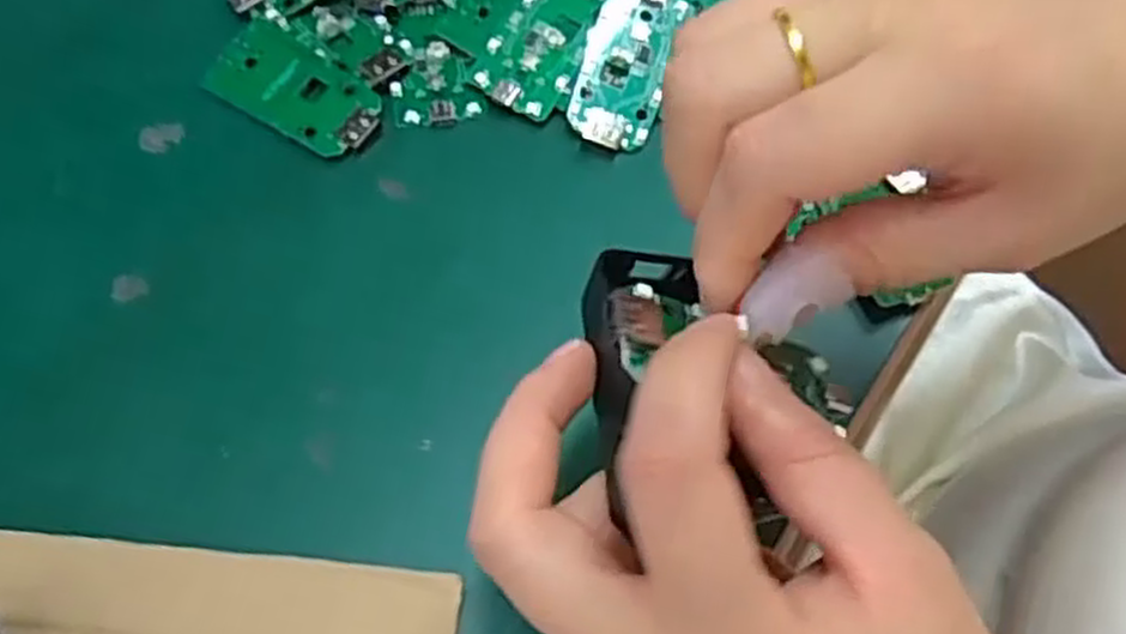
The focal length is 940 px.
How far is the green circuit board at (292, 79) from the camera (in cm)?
32.2
